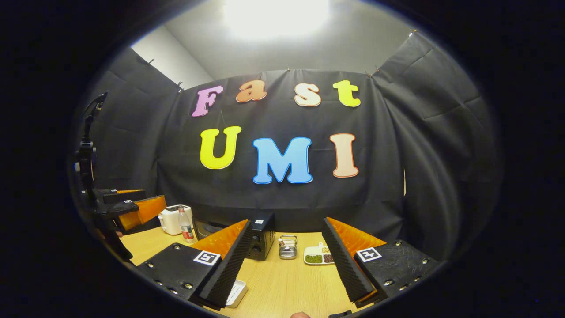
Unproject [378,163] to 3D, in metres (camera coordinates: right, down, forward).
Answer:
(0.571, 0.009, 0.715)

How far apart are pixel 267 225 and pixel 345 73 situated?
135.1 centimetres

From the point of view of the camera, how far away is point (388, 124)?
722 millimetres

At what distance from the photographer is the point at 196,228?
1.517 feet

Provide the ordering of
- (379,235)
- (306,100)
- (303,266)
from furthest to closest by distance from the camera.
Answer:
1. (306,100)
2. (379,235)
3. (303,266)

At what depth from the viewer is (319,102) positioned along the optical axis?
85.1cm

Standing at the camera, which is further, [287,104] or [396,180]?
[287,104]

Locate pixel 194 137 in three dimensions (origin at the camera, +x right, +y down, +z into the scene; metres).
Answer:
(-0.676, -0.210, 0.915)

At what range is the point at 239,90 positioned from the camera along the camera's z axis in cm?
96.2

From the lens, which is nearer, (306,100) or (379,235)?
(379,235)

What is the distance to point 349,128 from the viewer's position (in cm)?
79.5

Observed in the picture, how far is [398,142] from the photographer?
0.672 meters

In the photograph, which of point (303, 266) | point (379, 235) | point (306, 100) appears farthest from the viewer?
point (306, 100)

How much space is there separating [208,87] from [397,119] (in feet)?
5.107

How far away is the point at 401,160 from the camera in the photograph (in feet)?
2.172

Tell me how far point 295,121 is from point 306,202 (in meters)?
0.549

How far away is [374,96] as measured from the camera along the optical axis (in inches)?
31.42

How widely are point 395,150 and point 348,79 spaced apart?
72.2cm

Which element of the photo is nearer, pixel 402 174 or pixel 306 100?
pixel 402 174

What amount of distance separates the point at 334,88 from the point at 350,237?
3.538ft

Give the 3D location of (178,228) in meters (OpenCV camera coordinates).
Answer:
(-0.573, 0.407, 0.529)

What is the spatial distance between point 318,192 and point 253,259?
0.512 metres

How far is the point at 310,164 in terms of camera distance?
784 mm
